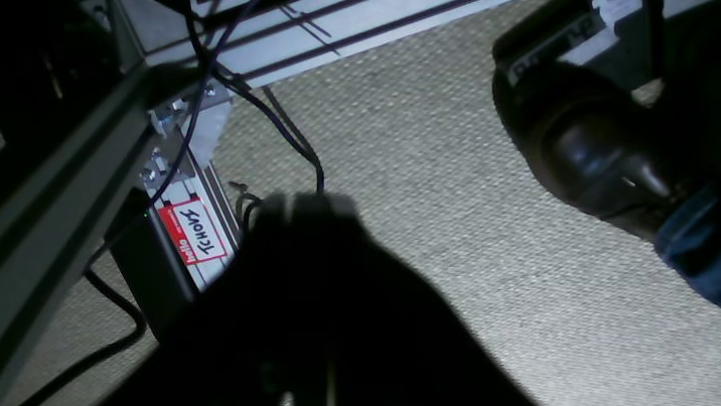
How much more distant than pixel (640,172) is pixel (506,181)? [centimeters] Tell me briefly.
Estimated 19.7 cm.
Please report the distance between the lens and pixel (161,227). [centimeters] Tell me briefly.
Close to 56.3 cm.
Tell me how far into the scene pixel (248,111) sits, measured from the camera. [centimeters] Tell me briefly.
57.7 cm or so.
